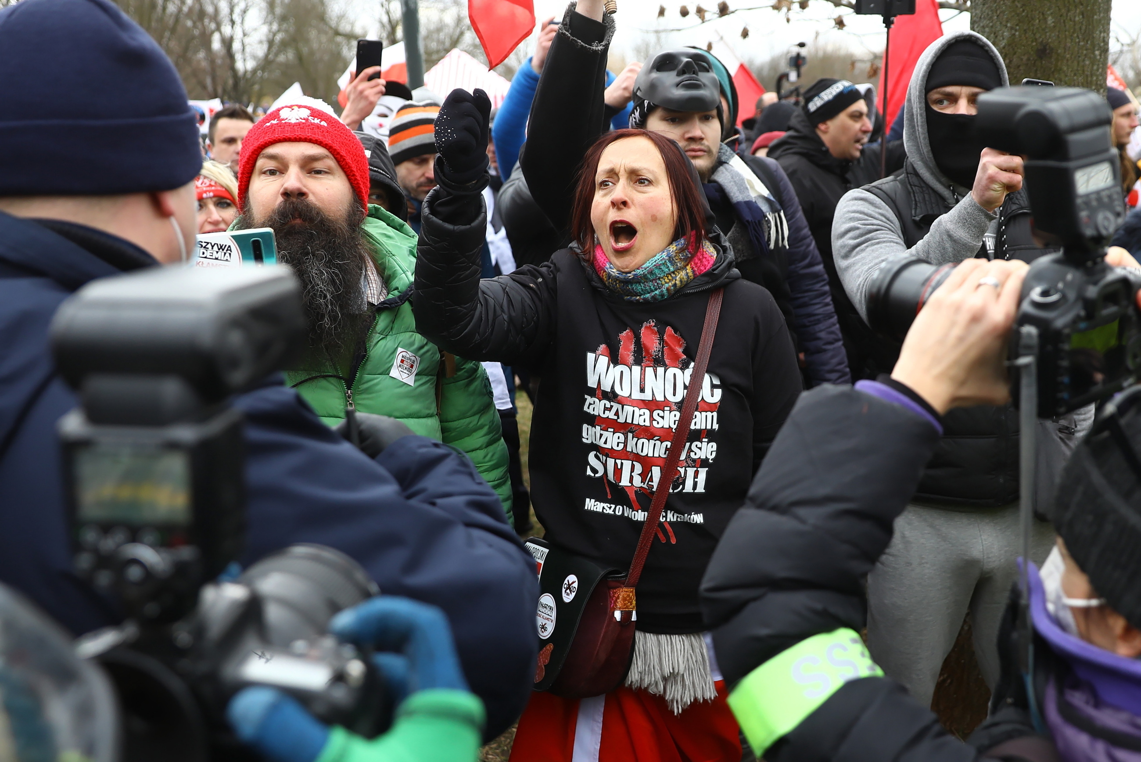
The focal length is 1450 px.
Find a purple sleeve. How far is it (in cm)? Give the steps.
Position in the image: (809, 293)
Edges: (775, 161), (832, 382)
Size in pixels = sqrt((832 - 775)**2 + (382 - 161)**2) = 228 px
True size ~ 43.0 cm
Depth = focal length * true size / size in pixels = 1450 * 43.0 / 228 = 273.5 cm
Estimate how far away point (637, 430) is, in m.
2.199
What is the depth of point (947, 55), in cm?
246.5
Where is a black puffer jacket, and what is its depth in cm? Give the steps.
Position in the image: (617, 397)
Edges: (429, 195), (730, 513)
Size in pixels = sqrt((730 - 429)**2 + (513 - 195)**2) = 438 px
True size ~ 67.4 cm
Depth = focal length * true size / size in pixels = 1450 * 67.4 / 438 = 223.1 cm
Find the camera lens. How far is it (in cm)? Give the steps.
Position in the image: (902, 293)
Edges: (872, 328), (928, 263)
Size in pixels = sqrt((928 - 872)**2 + (328 - 263)**2) = 86 px
True size ~ 9.2 cm
Depth = focal length * true size / size in pixels = 1450 * 9.2 / 86 = 155.1 cm
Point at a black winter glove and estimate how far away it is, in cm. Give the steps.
Position in the image: (462, 138)
Edges: (457, 188), (467, 91)
Size in pixels = sqrt((467 - 457)**2 + (188 - 91)**2) = 98 px
True size ~ 14.1 cm
Depth = focal length * true size / size in pixels = 1450 * 14.1 / 98 = 208.6 cm
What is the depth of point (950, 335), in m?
1.440
